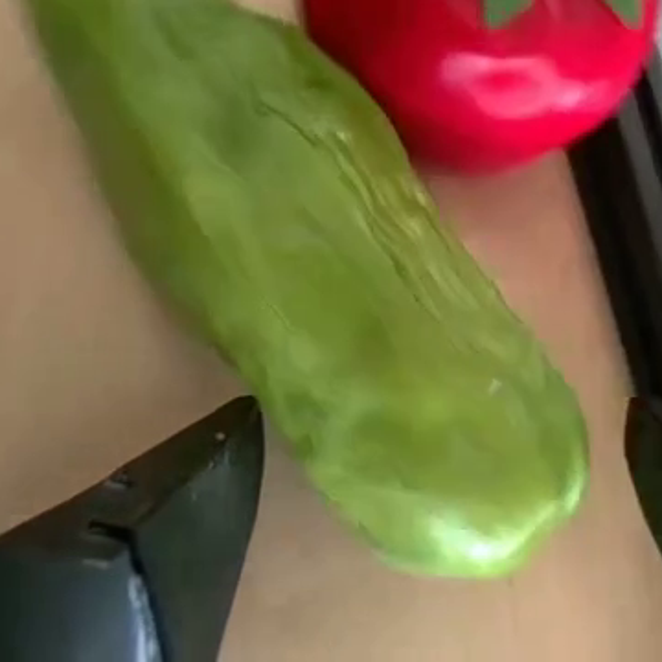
### pointing at the red tomato at (490, 57): required horizontal and vertical move
0.006 metres to the right; 0.063 metres up.

### Does the hand have to go higher or lower in its camera image to point at the green pod at (335, 296)?
Up.

### What lateral offset do the fingertips have to make up to be aligned with the green pod at (335, 296)?
0.018 metres to the left.

### How far is it, along the gripper's heading, from the fingertips to the red tomato at (490, 57)?
About 0.008 metres.

